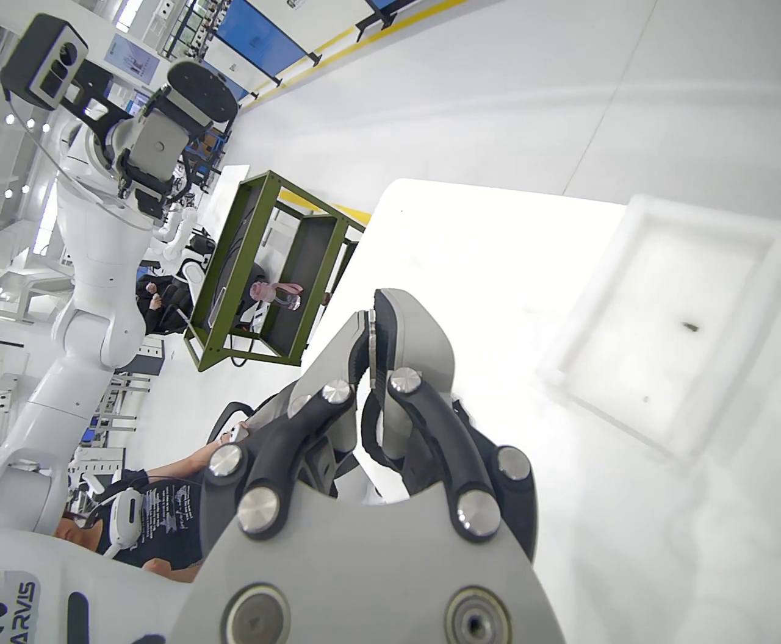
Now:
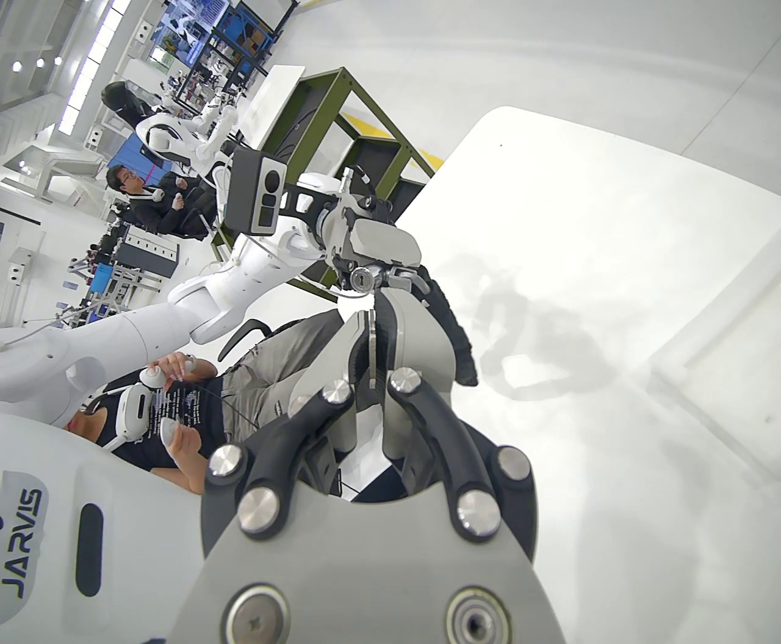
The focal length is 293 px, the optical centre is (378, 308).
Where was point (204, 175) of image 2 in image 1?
[174, 274]
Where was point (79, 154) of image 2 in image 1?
[55, 272]
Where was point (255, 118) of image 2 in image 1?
[215, 214]
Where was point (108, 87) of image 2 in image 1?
hidden
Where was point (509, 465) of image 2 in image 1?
on the gripper
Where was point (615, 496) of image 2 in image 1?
[544, 500]
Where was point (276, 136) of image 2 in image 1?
[228, 232]
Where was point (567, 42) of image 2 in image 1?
[465, 99]
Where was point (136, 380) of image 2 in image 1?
[126, 486]
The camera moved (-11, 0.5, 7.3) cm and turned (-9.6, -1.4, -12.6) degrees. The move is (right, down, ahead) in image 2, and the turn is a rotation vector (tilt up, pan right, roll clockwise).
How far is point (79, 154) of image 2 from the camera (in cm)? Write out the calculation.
Same point in image 1: (55, 272)
Lens distortion: too large to triangulate
Depth by eye ≈ 443.4 cm
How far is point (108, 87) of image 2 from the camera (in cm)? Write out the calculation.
Same point in image 1: hidden, so can't triangulate
Depth by eye ≈ 157.7 cm
